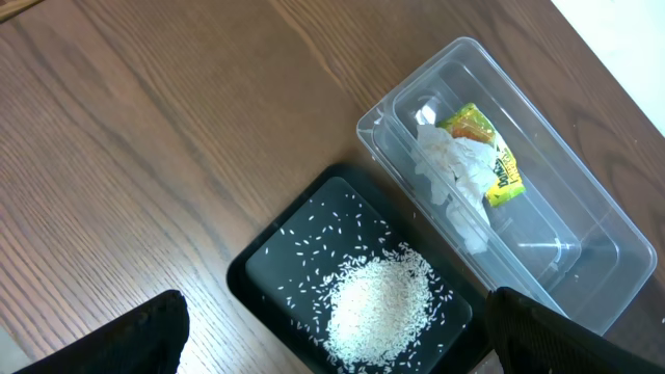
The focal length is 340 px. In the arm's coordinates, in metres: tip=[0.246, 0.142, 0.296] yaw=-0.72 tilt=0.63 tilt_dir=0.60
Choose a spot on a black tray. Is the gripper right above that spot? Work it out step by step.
Black tray: at (262, 271)
Going straight down, the gripper lands at: (286, 254)
Error right in the picture ≈ -0.027 m
Error up in the picture ≈ -0.020 m
Picture right, in the arm's axes = (cos(yaw), sin(yaw)) = (cos(-0.72), sin(-0.72)) = (0.752, -0.659)
Picture up, in the arm's axes = (-sin(yaw), cos(yaw)) = (0.659, 0.752)
Move = error right * picture right + error up * picture up = -0.027 * (0.752, -0.659) + (-0.020) * (0.659, 0.752) = (-0.033, 0.003) m
New position = tip + move = (0.246, 0.142) + (-0.033, 0.003) = (0.213, 0.145) m
Distance to move = sqrt((-0.033)^2 + 0.003^2) = 0.033 m
Lined up (within 0.02 m)? 0.033 >= 0.02, so no
